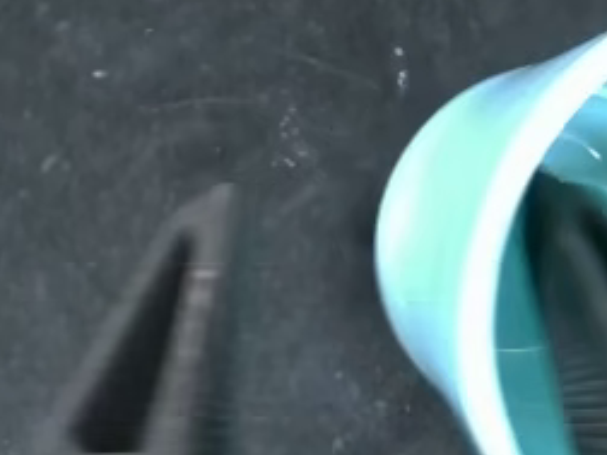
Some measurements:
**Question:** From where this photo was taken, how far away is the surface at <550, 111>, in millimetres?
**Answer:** 77

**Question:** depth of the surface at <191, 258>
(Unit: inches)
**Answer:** 3.9

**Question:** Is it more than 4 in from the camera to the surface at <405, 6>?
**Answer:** Yes.

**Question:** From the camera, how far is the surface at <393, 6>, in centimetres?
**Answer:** 17.2

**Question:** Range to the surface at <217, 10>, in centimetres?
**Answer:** 16.8

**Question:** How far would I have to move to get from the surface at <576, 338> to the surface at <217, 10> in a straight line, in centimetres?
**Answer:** 10.8

